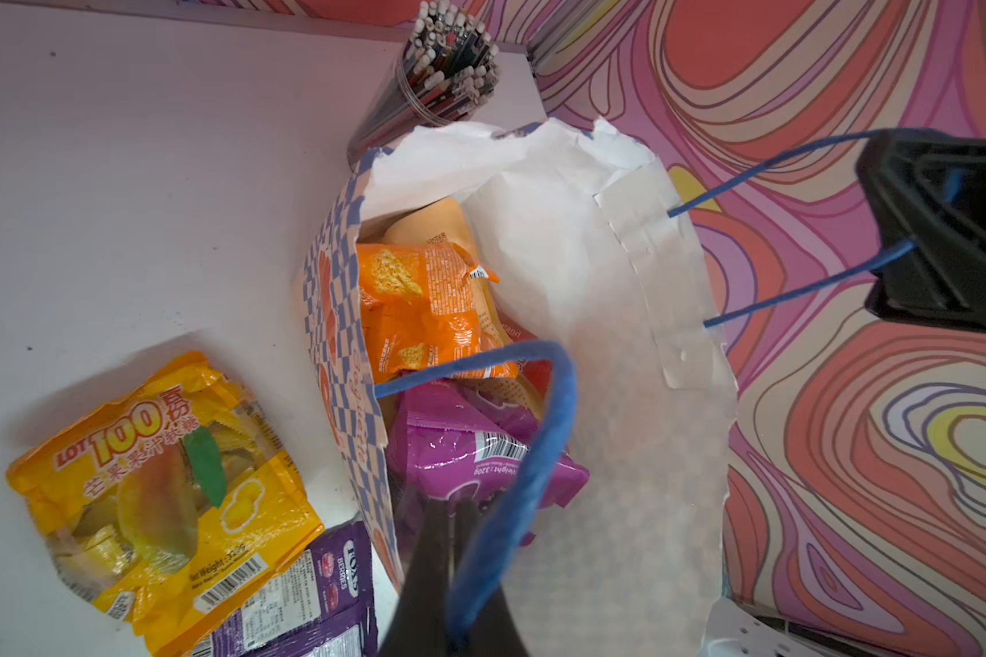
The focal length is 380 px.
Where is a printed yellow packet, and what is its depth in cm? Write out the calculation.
Pixel: (170, 510)
Opposite edges: (103, 405), (234, 610)
Size in the image = √((234 - 103)² + (610 - 405)²) = 243 px
True size ≈ 16.9 cm
Distance = focal length · true size / size in the image = 380 · 16.9 / 243 = 26.4 cm
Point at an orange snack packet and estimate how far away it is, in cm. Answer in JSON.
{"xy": [422, 325], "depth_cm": 26.3}
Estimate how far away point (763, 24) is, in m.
0.474
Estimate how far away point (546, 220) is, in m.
0.312
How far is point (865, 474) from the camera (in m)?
0.502
